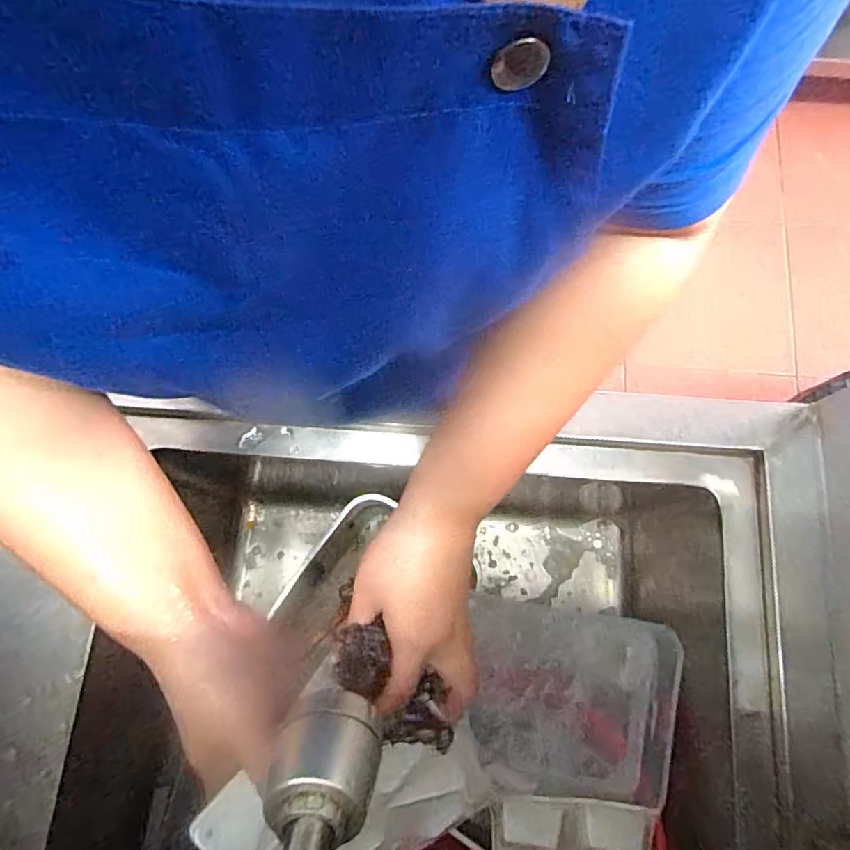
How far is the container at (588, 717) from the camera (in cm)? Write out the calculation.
Endpoints: (575, 609), (575, 798)
True size ≈ 18.2 cm
Size in pixels = 798 − 609 = 189 px
Focal length ≈ 550 px
Distance = focal length × true size / size in pixels = 550 × 18.2 / 189 = 53.0 cm
